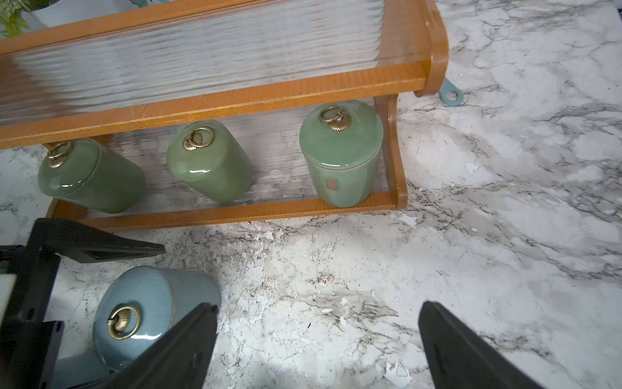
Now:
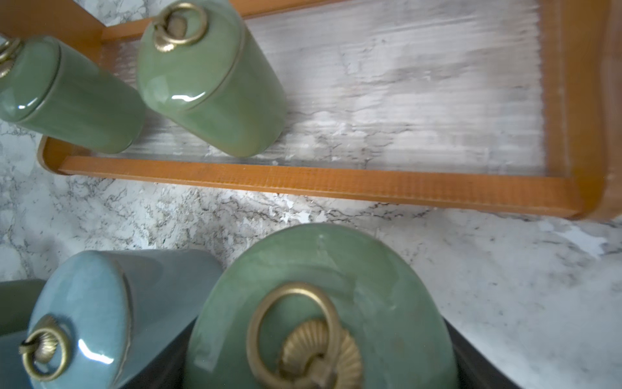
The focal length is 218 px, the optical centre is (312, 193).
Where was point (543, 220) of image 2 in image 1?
[391, 213]
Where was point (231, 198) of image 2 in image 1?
[217, 232]
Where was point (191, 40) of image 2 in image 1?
[205, 145]
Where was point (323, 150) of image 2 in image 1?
[277, 192]
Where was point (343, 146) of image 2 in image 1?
[289, 188]
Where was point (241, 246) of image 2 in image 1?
[227, 262]
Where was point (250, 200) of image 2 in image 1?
[231, 230]
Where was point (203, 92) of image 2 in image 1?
[211, 169]
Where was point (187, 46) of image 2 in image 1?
[203, 147]
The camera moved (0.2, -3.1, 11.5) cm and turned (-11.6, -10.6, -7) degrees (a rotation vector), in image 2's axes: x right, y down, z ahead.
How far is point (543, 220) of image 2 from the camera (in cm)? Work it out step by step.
Same point in image 1: (391, 213)
Lens distortion: small
Corrected for the turn = (391, 213) rotated by (11.6, 10.6, 7) degrees = (440, 181)
Shift in x = 440 - 543 = -103 px
Pixels from centre = 440 - 312 = 128 px
Depth = (focal length · move right - pixels from centre · move ahead) / shift = (218 · 0.2 - 128 · 11.5) / (-103) = (43.6 - 1472) / (-103) = -1428.4 / (-103) = 13.9 cm
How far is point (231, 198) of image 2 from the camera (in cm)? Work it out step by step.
Same point in image 1: (217, 232)
Lens distortion: small
Corrected for the turn = (217, 232) rotated by (11.6, 10.6, 7) degrees = (262, 178)
Shift in x = 262 - 231 = 31 px
Pixels from centre = 262 - 312 = -50 px
Depth = (focal length · move right - pixels from centre · move ahead) / shift = (218 · 0.2 - (-50) · 11.5) / 31 = (43.6 - (-575)) / 31 = 618.6 / 31 = 20.0 cm
